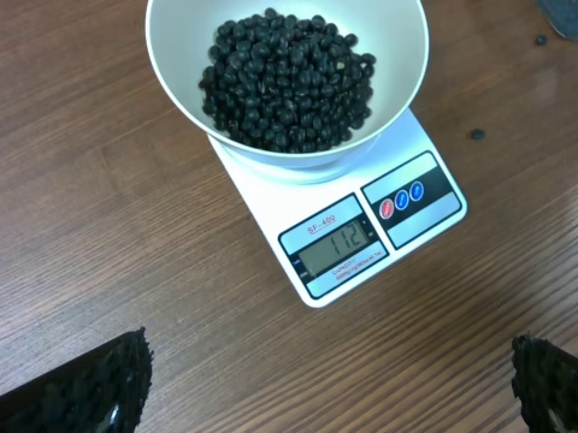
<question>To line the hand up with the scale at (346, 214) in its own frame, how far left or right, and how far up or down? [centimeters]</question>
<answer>right by 0.4 / down by 5.6</answer>
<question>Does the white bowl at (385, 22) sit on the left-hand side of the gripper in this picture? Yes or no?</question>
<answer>No</answer>
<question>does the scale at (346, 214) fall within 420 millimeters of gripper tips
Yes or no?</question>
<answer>Yes</answer>
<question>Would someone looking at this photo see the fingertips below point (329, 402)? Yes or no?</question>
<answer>No</answer>
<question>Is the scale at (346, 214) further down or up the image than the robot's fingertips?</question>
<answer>Up</answer>
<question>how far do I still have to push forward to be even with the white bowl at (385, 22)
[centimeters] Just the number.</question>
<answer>23.9</answer>
